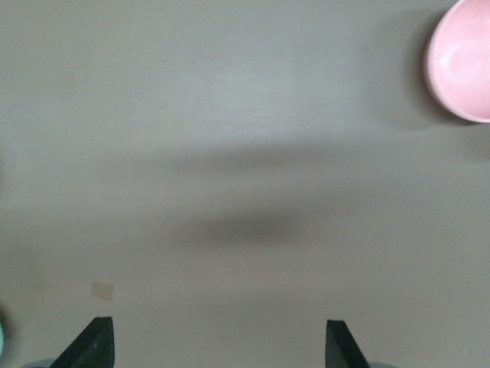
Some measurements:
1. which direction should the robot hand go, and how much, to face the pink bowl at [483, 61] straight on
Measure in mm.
right by 283 millimetres and up by 183 millimetres
